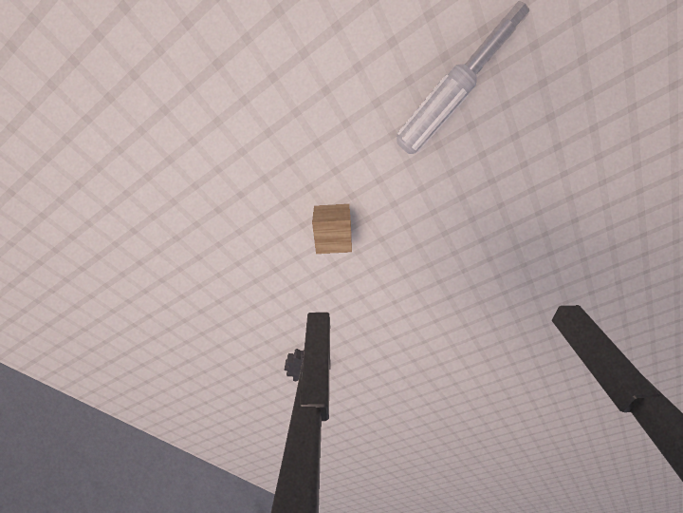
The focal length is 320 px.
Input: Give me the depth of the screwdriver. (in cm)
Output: Depth: 19.4 centimeters.
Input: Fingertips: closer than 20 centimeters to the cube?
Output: yes
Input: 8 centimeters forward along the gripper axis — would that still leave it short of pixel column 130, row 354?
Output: yes
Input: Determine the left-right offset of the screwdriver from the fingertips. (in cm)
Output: Estimate: 4.1 centimeters to the right.
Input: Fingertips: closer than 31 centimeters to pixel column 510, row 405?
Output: no
